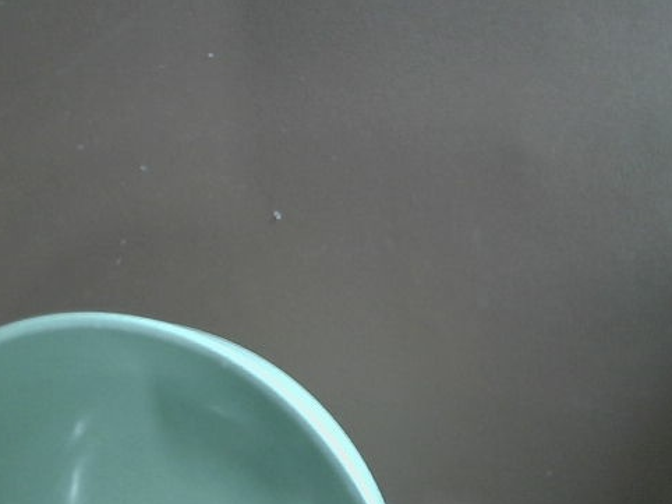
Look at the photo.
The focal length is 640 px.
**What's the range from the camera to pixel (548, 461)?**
18 cm

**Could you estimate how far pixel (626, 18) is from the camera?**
18 cm

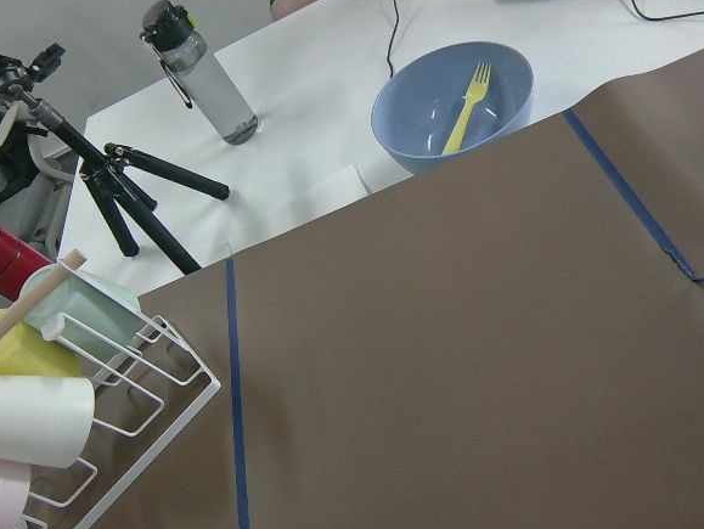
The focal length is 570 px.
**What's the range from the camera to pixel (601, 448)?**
39 cm

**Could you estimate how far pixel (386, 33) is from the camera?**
97 cm

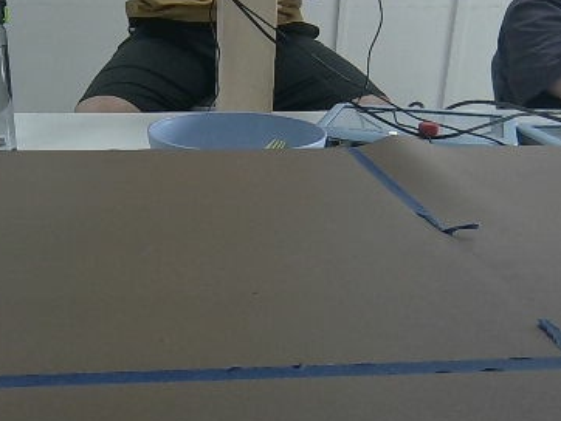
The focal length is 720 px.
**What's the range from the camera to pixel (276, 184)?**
59 cm

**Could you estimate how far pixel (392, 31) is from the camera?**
267 cm

